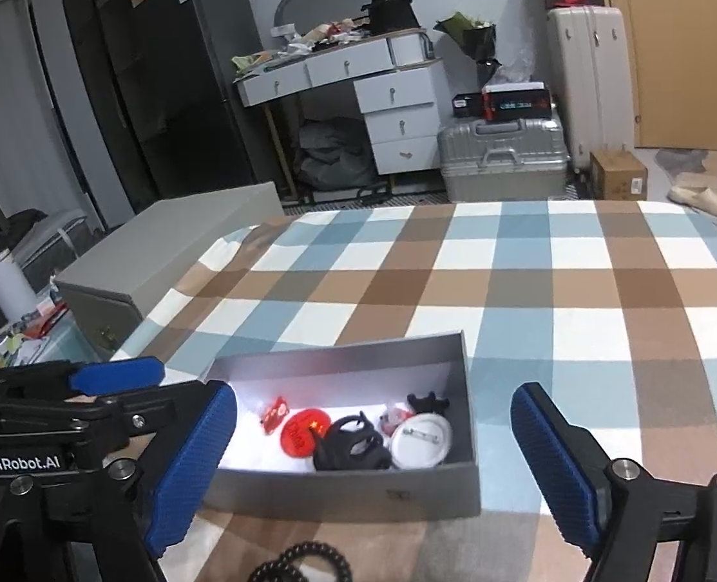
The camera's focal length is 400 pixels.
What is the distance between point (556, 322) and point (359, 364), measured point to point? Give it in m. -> 0.172 m
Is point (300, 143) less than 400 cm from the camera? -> yes
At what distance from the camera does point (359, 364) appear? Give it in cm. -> 26.5 cm
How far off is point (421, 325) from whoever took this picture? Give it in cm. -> 35.2 cm
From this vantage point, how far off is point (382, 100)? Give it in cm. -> 156.8 cm
